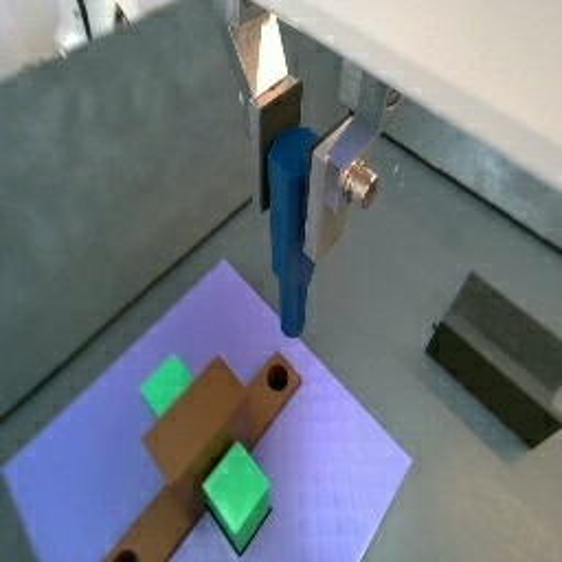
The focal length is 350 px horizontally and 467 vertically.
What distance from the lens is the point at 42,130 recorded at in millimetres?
347

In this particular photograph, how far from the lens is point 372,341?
0.390 m

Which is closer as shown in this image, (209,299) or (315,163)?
(315,163)

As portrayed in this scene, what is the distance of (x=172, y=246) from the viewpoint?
42.6 cm

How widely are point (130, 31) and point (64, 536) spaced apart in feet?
1.260

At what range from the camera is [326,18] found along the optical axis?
77 millimetres

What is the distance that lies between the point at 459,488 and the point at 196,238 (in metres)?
0.355

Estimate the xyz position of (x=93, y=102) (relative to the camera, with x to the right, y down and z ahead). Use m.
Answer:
(-0.198, -0.149, 0.372)

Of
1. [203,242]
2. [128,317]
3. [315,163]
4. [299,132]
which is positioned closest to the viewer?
[315,163]

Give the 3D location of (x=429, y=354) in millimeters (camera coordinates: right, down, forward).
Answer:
(173, 60, 382)

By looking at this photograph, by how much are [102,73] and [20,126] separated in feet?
0.302

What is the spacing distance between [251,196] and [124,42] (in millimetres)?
206

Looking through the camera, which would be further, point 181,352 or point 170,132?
point 170,132

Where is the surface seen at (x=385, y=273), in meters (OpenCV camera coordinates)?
(0.142, -0.010, 0.438)

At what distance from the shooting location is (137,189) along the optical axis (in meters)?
0.400

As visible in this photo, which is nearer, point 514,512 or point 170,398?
point 170,398

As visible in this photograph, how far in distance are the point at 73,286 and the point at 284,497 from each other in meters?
0.274

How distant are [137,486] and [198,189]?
0.276 metres

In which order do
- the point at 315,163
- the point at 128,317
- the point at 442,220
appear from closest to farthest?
the point at 315,163, the point at 128,317, the point at 442,220

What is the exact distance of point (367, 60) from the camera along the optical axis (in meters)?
0.072

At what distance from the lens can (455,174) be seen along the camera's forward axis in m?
0.521

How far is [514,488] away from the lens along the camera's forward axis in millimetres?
319

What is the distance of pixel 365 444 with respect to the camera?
281 millimetres
